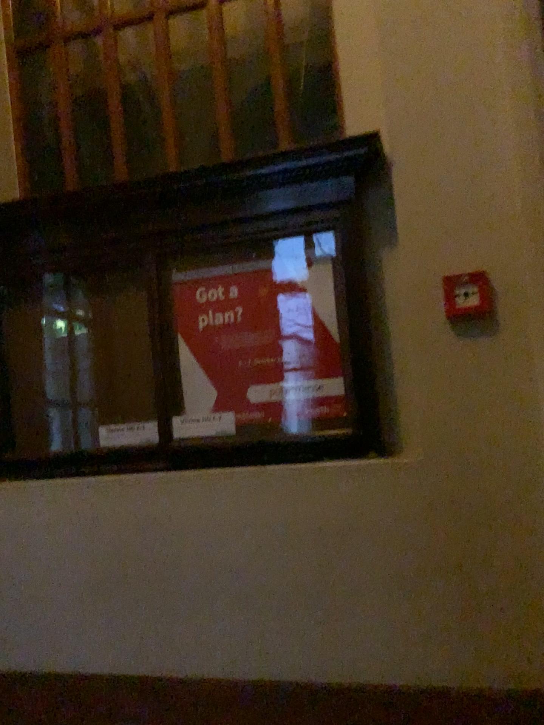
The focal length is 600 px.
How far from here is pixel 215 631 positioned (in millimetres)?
2186

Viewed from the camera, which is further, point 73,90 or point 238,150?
point 73,90

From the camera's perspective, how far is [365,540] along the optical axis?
6.70 feet

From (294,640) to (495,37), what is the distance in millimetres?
2094

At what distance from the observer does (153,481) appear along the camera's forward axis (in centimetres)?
225

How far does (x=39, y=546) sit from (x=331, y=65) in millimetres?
2218

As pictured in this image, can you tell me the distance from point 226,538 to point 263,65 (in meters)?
1.91

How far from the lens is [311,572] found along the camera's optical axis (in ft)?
6.87

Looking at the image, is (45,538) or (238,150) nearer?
(45,538)

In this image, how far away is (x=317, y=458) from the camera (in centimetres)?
209

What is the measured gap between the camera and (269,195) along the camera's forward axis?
2.15 meters

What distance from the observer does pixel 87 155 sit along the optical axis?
273 centimetres

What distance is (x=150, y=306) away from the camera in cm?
229

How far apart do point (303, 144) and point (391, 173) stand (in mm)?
432

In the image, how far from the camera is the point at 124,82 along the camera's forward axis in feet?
8.85

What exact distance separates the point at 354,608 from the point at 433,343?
3.11 feet

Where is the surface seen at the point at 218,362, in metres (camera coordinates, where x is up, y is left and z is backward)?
(-0.03, 0.20, -2.29)

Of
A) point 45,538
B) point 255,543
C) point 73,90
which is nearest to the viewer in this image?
point 255,543

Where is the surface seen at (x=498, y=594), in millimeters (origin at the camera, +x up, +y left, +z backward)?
(-777, -737, -1940)

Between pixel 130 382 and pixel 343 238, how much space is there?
100 centimetres

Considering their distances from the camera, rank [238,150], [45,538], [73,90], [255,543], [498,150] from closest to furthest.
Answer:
[498,150], [255,543], [45,538], [238,150], [73,90]

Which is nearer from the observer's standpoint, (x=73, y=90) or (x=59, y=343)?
(x=59, y=343)

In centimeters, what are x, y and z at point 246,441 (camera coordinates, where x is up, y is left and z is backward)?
(-32, 9, -220)
